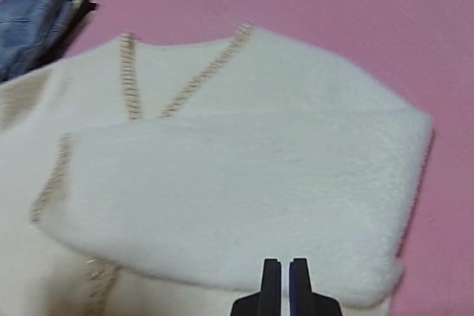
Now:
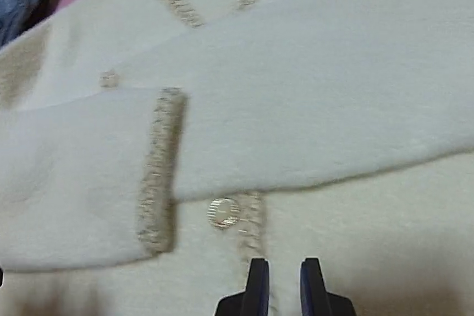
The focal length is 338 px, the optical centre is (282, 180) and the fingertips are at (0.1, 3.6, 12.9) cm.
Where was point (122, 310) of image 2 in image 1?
[27, 302]
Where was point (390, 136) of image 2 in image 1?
[209, 260]
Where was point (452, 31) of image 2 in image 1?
[314, 180]
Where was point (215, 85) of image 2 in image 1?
[120, 176]
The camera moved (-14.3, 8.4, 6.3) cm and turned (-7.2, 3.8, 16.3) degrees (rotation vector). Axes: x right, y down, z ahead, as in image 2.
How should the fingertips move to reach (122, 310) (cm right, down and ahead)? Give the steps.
Match in image 1: (27, 302)
Lens distortion: too large to triangulate
Estimated depth ≈ 21.6 cm
Right of the camera ≈ -11.8 cm
Down from the camera ≈ 9.5 cm
From the fingertips = (right, down, depth) − fingertips = (-11.8, 9.5, 21.6) − (0.1, 3.6, 12.9) = (-11.9, 5.9, 8.7) cm
Would the fingertips close on that exact spot? no
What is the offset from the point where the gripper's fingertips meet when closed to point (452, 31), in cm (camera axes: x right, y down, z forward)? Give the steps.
Match in image 1: (314, 180)
Lens distortion: too large to triangulate
Estimated depth ≈ 23.9 cm
Right of the camera ≈ 14.4 cm
Down from the camera ≈ -12.6 cm
From the fingertips = (right, down, depth) − fingertips = (14.4, -12.6, 23.9) − (0.1, 3.6, 12.9) = (14.3, -16.2, 11.0) cm
Would the fingertips close on that exact spot? no
